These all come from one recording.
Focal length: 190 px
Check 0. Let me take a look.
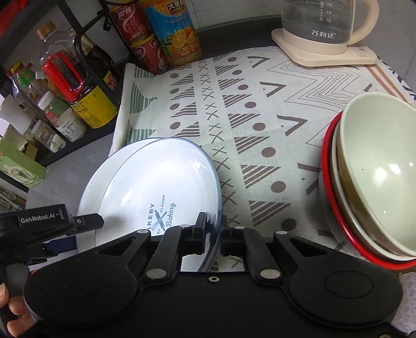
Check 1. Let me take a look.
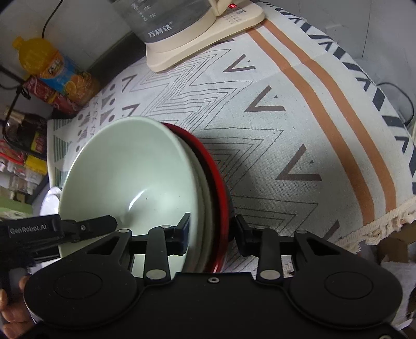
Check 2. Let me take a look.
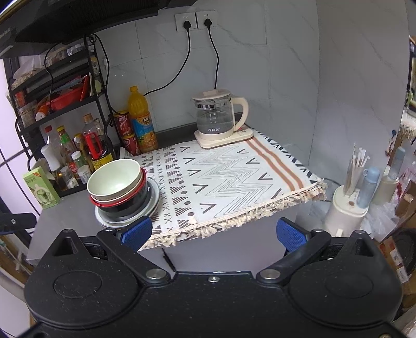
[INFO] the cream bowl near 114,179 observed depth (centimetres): 49.3
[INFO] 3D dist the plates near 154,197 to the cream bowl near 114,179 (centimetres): 13.0
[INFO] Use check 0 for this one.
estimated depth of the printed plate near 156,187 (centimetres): 19.8
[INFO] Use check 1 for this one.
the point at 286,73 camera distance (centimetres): 19.9
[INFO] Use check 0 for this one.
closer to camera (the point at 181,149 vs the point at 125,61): point at 181,149
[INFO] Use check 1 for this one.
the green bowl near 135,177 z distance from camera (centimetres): 17.9
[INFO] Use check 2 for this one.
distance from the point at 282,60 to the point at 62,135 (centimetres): 103.6
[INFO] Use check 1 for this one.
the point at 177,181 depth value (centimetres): 16.7
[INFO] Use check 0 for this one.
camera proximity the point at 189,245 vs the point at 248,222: point at 189,245
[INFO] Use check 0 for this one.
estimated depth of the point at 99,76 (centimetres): 22.9
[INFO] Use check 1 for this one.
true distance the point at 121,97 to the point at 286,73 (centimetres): 29.2
